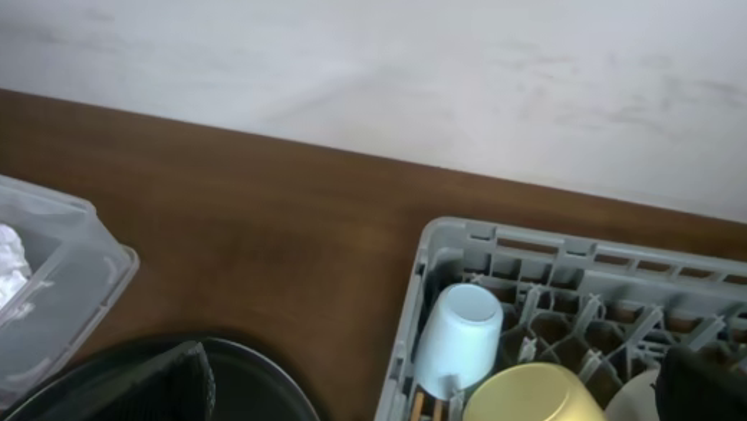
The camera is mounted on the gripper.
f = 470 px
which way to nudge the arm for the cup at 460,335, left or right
My answer: right.

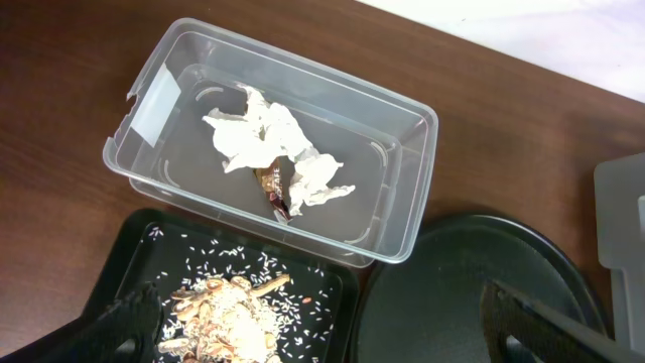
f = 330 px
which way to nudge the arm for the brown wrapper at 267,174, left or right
My answer: left.

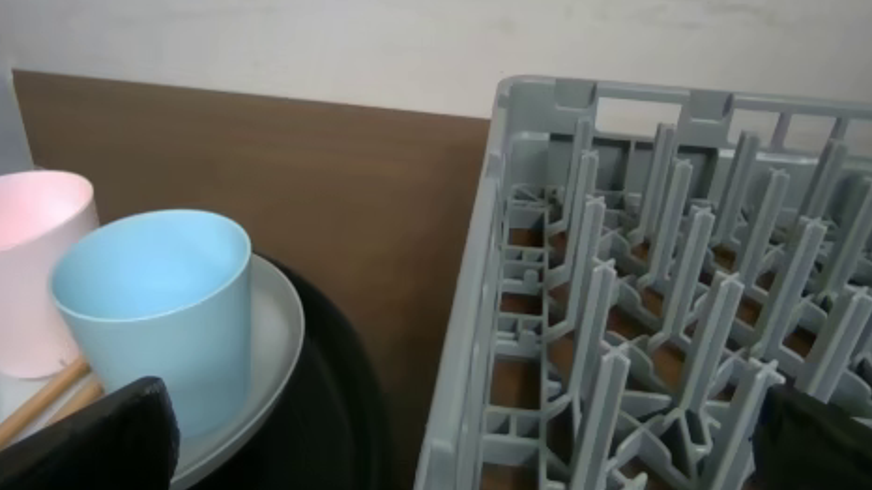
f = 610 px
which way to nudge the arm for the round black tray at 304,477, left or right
My answer: left.

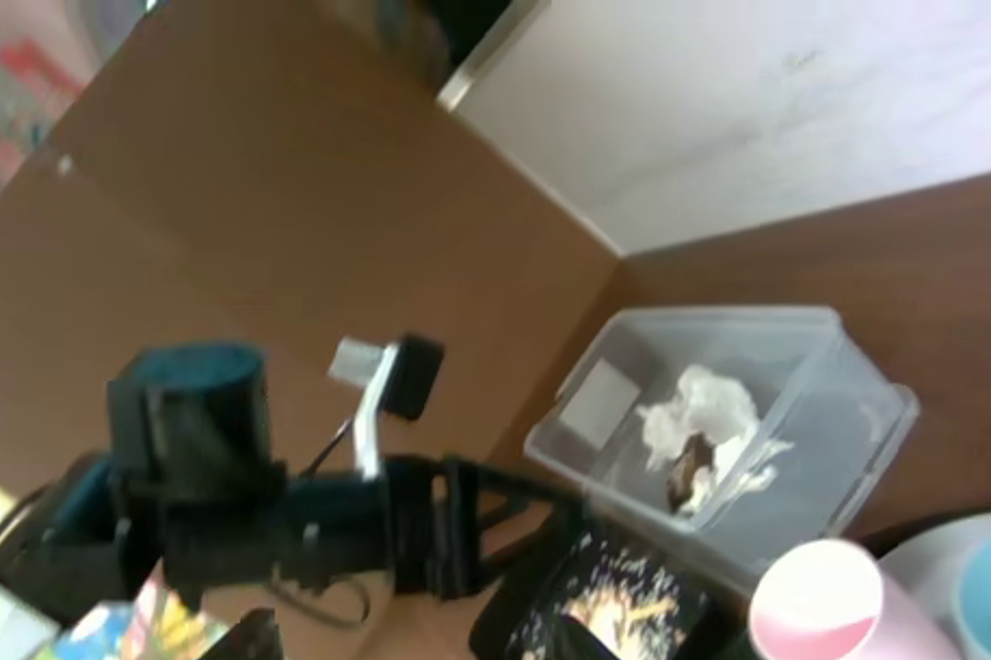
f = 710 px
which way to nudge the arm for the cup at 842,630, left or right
My answer: right.

